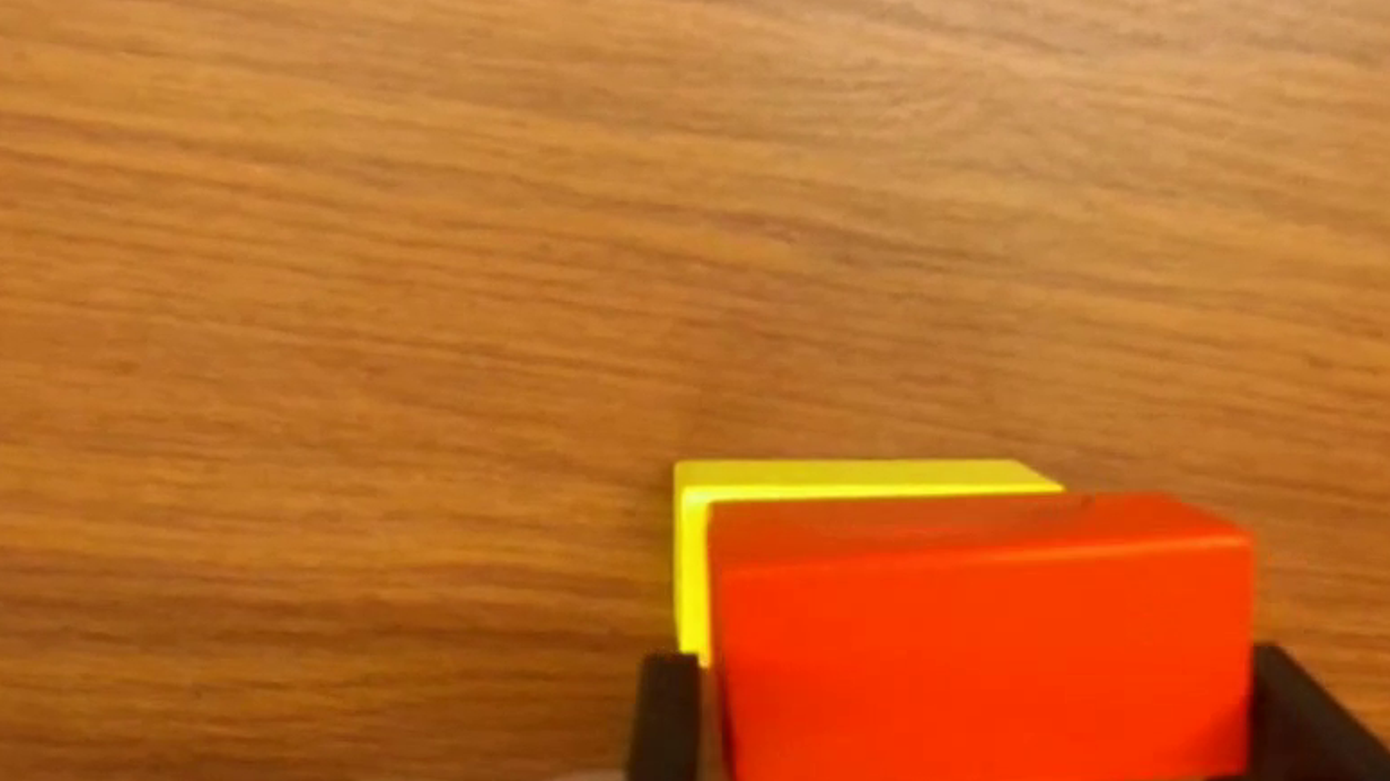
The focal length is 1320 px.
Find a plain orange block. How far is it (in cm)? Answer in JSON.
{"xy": [977, 643], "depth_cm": 15.1}
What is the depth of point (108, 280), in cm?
22.1
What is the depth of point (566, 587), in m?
0.241
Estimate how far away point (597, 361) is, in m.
0.231
